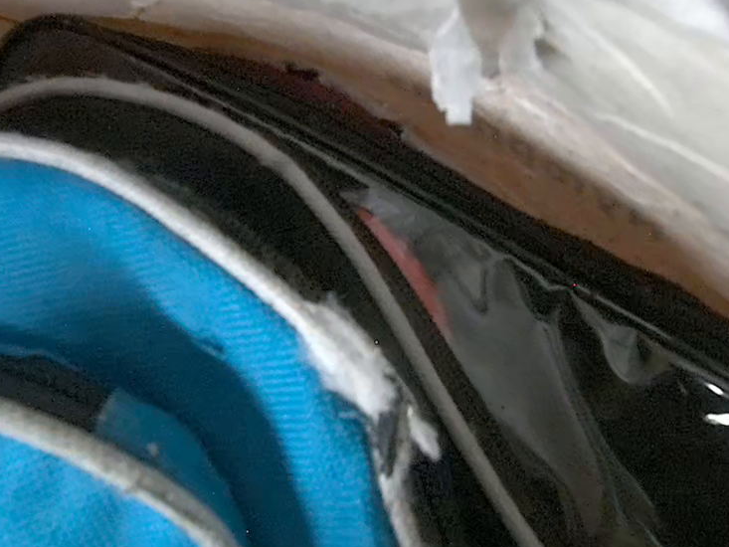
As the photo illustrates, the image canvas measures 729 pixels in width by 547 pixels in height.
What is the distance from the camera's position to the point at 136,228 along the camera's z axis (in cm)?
10.5

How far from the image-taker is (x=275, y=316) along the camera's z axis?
0.098 m

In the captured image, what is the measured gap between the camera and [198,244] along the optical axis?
4.00 inches

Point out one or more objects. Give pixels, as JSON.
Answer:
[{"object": "glossy black case", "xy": [650, 458]}]

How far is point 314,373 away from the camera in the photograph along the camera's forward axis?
0.096 metres
